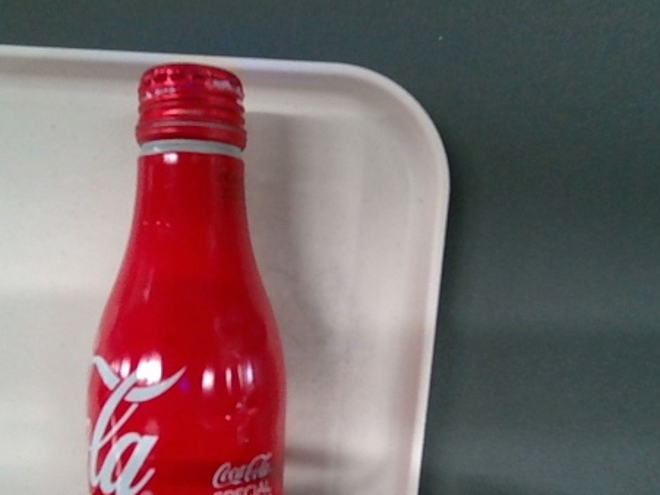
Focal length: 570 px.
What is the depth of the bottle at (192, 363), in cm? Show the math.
Physical size ≈ 4.6 cm
Edges: (91, 363), (283, 363)
Size in the image = 283 − 91 = 192 px
Distance from the camera = focal length × physical size / size in the image = 570 × 4.6 / 192 = 13.7 cm
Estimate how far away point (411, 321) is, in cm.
17.4
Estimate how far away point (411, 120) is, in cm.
16.8
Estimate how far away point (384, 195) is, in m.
0.173
